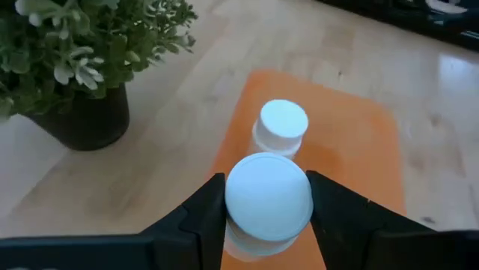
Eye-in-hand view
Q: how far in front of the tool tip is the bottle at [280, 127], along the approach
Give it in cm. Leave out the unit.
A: 8.0
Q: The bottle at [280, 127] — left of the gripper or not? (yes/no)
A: no
